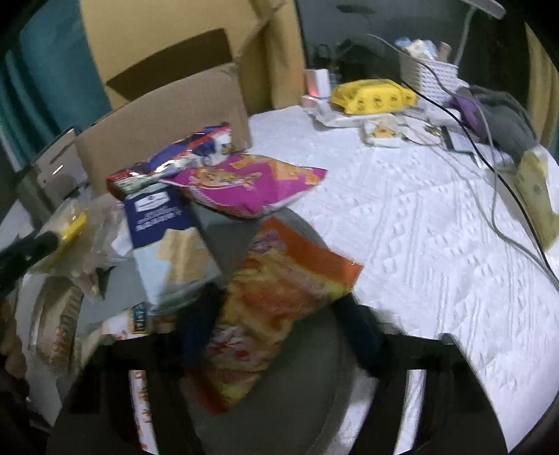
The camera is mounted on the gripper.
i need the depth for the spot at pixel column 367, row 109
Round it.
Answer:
25 cm
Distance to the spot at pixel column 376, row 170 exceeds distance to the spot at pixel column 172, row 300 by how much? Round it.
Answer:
9 cm
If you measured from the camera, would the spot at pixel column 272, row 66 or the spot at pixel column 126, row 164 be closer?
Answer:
the spot at pixel column 126, row 164
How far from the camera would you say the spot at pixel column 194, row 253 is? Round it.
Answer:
14 cm
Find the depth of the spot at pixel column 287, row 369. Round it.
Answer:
10 cm
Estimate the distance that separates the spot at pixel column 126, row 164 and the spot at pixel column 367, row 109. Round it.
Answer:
35 cm
